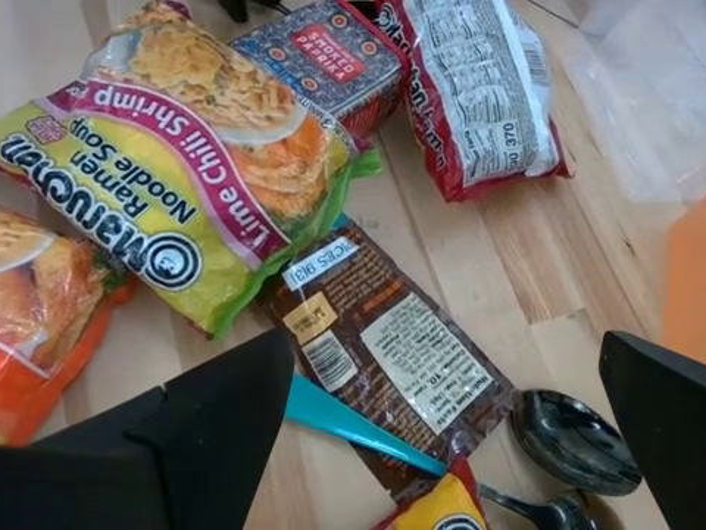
Which half of the photo, right or left, would you crop off to get rid of the red pack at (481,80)?
Answer:
right
From the camera's view, does the teal handle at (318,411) add to the count of things on the gripper's right side?
Answer:
no
As a shutter curtain closes across the frame starting from the right, which is hidden last, the red pack or the teal handle?
Answer:
the teal handle
